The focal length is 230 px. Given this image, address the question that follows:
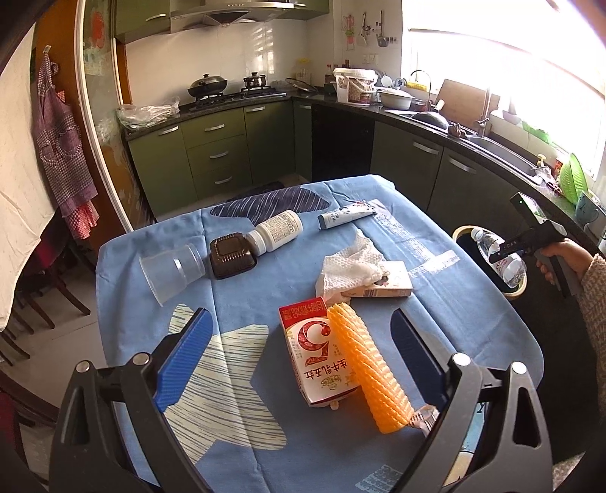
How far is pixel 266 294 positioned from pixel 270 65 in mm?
2272

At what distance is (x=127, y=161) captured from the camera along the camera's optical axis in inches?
46.18

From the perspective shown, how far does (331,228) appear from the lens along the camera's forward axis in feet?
1.335

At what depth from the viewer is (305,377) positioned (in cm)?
19.6

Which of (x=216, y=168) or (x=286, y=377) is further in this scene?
(x=216, y=168)

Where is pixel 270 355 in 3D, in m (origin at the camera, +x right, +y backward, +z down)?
(-0.034, -0.246, 0.123)

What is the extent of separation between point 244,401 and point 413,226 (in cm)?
39.7

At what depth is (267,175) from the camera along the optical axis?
1.890m

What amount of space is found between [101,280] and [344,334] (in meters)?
0.437

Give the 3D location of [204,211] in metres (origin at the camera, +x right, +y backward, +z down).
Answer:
(-0.186, -0.419, -0.072)

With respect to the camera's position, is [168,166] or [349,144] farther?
[168,166]

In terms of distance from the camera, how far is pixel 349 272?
281mm

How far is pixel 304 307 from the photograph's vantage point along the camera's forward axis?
25.1 centimetres

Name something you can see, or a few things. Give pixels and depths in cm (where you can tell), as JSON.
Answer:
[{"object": "white pill bottle", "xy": [277, 231], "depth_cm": 34.7}, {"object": "small flat box", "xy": [394, 284], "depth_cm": 29.2}, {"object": "orange foam net", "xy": [367, 364]}, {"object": "bin", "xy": [460, 232], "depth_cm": 47.3}, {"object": "clear plastic cup", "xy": [174, 269]}, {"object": "crumpled tissue", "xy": [349, 269], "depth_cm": 28.3}]

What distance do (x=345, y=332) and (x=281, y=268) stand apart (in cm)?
16.5

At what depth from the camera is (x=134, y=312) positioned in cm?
27.9

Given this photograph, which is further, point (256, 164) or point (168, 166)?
point (256, 164)

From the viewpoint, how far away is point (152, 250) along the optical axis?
0.364m
